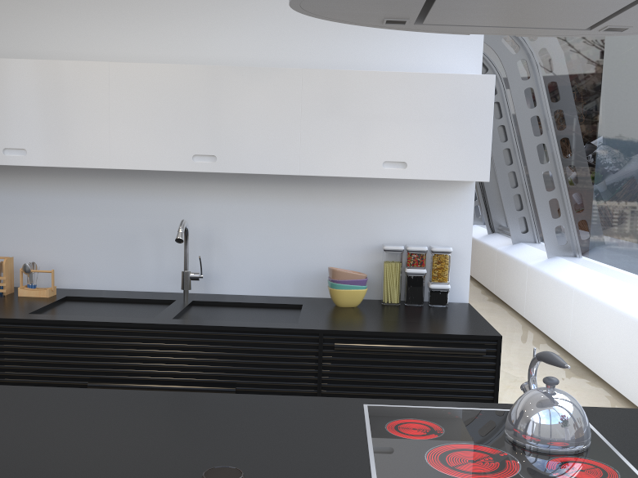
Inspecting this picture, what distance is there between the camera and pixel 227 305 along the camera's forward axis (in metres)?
3.75

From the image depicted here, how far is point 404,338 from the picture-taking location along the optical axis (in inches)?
125

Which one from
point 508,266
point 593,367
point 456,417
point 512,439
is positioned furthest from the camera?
point 508,266

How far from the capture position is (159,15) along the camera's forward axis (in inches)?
152

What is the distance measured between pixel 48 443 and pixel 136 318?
1512 mm

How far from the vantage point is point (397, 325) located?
3.29m

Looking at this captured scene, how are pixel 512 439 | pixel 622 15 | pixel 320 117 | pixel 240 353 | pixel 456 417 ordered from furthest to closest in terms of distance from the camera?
pixel 320 117, pixel 240 353, pixel 456 417, pixel 512 439, pixel 622 15

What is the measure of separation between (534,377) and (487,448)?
0.93 feet

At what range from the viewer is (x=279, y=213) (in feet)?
12.9

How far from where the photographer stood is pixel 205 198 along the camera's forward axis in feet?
12.9

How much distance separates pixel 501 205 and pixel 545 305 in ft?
12.5

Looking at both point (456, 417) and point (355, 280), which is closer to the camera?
point (456, 417)

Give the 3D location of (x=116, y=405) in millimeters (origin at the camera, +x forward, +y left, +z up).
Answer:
(2073, 579, -478)

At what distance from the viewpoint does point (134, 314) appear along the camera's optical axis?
3.43 m

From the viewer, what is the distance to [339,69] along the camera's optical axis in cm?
352

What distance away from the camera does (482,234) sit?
10.9 metres

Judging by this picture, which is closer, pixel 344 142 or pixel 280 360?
pixel 280 360

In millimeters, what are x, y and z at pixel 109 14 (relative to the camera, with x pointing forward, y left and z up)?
(3863, 1103, 1182)

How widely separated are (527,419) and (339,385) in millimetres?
1420

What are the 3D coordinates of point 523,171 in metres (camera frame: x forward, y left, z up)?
(9.05, -2.56, 0.85)

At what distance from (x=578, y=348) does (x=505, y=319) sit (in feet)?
6.22

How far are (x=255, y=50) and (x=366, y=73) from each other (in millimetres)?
691

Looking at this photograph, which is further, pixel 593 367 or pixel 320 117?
pixel 593 367
